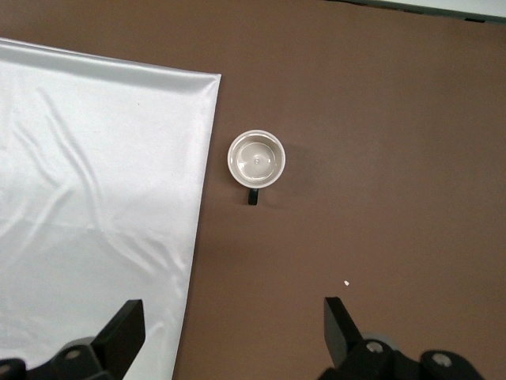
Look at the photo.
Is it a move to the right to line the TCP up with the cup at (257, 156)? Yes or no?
Yes.
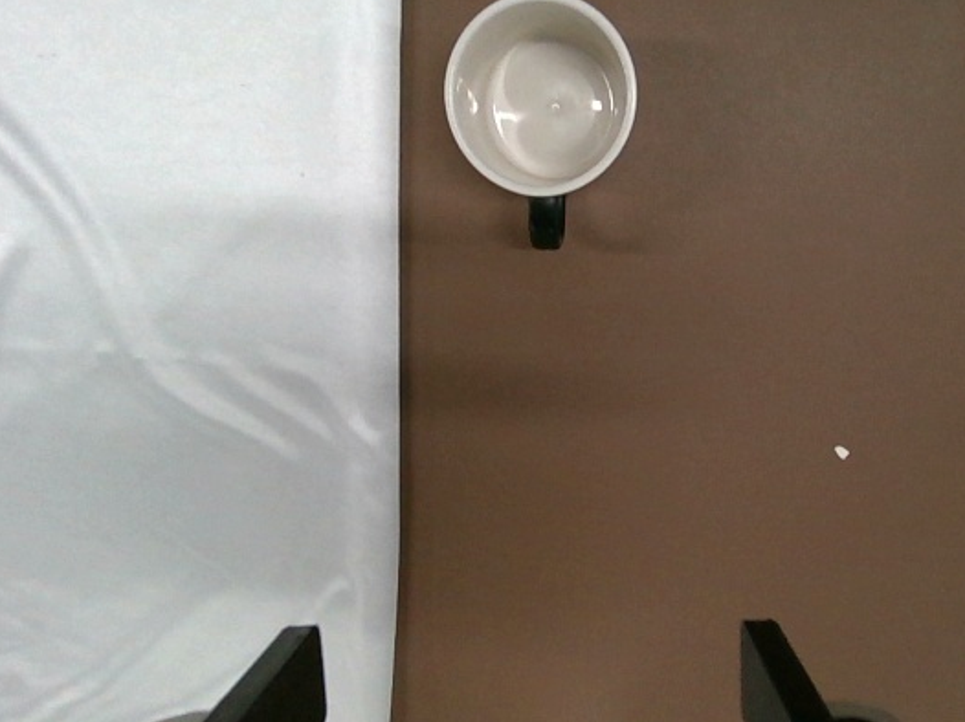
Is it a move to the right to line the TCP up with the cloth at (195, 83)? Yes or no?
No.
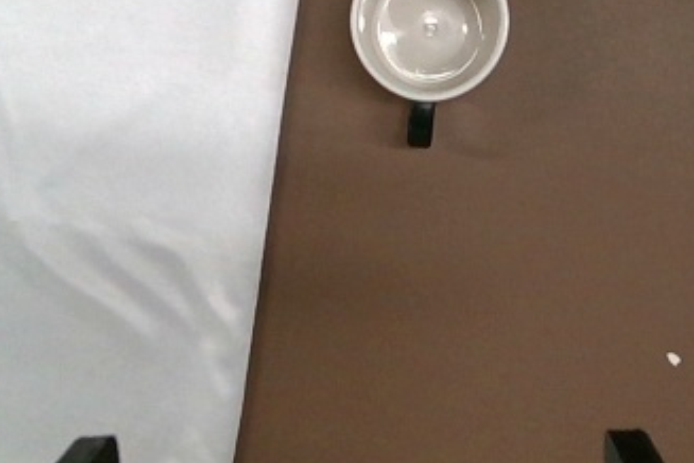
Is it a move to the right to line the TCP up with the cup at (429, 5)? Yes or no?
Yes.
